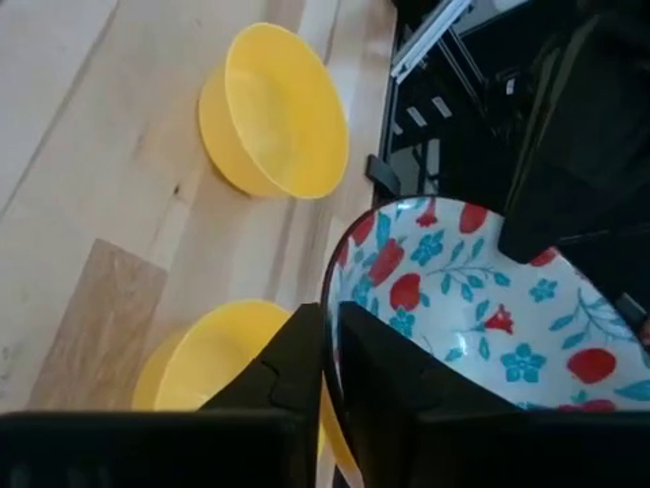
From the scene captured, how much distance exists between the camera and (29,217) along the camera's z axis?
19.7 cm

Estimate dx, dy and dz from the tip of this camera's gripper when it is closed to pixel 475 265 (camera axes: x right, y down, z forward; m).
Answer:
(0.055, -0.012, 0.061)

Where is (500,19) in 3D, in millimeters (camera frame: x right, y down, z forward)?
(1063, -1365, 2748)

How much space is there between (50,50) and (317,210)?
8.57 inches

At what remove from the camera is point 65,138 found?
21.6 cm

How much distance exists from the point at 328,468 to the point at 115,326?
0.20 m

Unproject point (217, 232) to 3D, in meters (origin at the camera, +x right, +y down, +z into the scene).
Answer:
(-0.071, -0.008, 0.285)

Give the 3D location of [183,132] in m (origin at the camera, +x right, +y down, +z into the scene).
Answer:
(-0.091, -0.072, 0.276)

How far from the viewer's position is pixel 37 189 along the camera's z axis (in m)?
0.20

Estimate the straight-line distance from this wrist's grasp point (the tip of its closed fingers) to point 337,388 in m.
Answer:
0.02

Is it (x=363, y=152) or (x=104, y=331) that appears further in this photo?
(x=363, y=152)

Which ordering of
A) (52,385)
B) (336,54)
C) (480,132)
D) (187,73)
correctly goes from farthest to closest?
(480,132) > (336,54) > (187,73) > (52,385)

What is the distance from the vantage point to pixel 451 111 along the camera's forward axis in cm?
69.0

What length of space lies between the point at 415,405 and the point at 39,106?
0.763ft

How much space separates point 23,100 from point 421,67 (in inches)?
21.10

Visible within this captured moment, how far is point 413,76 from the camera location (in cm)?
63.8

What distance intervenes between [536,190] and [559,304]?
0.148ft

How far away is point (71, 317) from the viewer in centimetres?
20.5

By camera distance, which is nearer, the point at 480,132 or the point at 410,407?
the point at 410,407

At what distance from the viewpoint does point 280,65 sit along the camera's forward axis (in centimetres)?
31.7

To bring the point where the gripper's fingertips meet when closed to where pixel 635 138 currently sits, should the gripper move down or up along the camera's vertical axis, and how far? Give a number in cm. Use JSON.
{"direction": "up", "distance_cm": 5.2}

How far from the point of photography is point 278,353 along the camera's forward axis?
0.07 m

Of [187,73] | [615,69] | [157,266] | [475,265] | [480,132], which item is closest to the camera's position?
[615,69]

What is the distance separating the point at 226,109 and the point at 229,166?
0.128 ft

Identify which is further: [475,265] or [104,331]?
[104,331]

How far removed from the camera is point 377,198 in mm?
452

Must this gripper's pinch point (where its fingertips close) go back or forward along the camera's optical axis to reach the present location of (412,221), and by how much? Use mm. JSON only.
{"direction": "forward", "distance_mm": 45}
